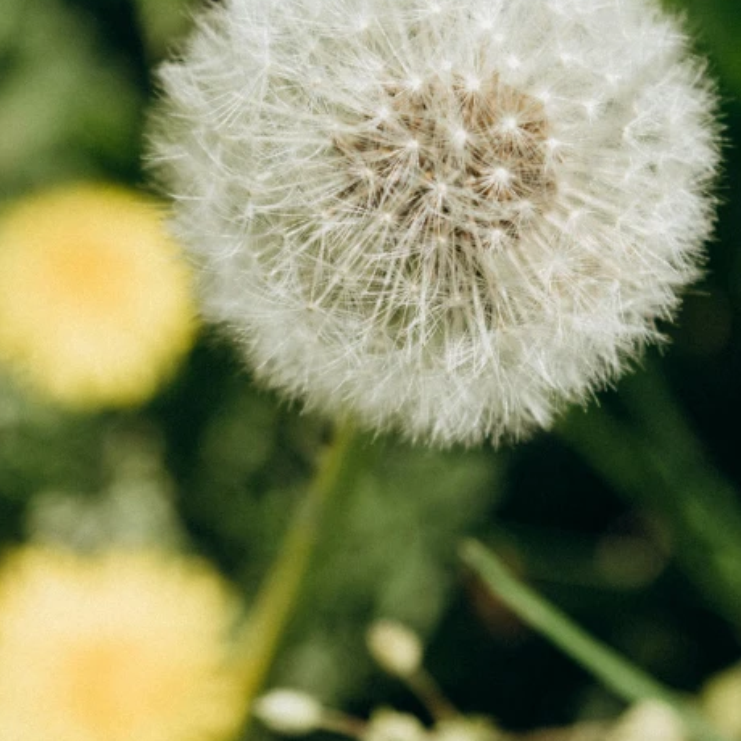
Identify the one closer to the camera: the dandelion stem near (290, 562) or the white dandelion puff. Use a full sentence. When the dandelion stem near (290, 562) and the white dandelion puff are compared by distance to the camera, the closer is the white dandelion puff.
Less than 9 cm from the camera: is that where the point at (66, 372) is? No.
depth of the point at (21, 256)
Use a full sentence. Seen from the camera, the point at (21, 256) lies at a depth of 20.8 cm.
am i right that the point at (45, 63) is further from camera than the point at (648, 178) Yes.
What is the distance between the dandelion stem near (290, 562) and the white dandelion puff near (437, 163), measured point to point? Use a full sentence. The real-world distance between the dandelion stem near (290, 562) and the white dandelion puff near (437, 163) is approximately 4.3 cm.
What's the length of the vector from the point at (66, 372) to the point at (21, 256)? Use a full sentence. The point at (66, 372) and the point at (21, 256) are 1.6 cm apart.
